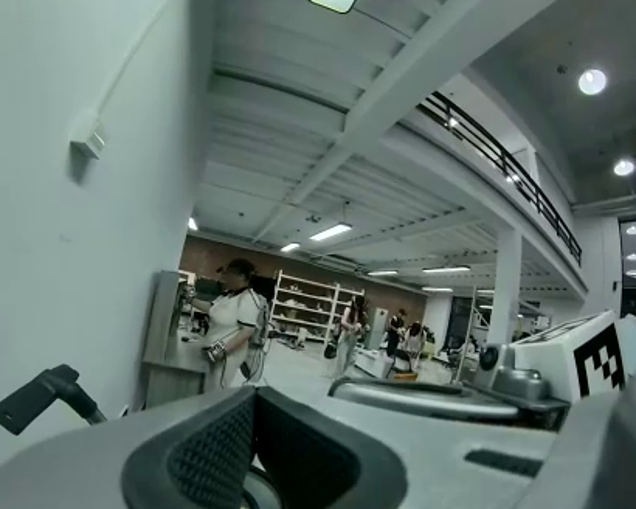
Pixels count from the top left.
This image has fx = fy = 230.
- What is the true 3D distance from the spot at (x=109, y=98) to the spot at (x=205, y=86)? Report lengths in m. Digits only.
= 1.24
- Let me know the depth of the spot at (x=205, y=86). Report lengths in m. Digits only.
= 1.37
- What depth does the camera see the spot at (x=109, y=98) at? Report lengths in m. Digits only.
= 0.42
